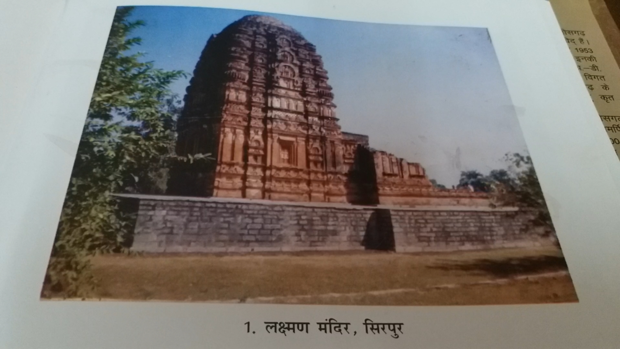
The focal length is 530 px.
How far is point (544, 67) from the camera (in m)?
0.18
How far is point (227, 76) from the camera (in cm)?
17.8
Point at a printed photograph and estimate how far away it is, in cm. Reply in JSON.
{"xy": [301, 170], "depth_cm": 17.5}
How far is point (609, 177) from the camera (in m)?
0.16
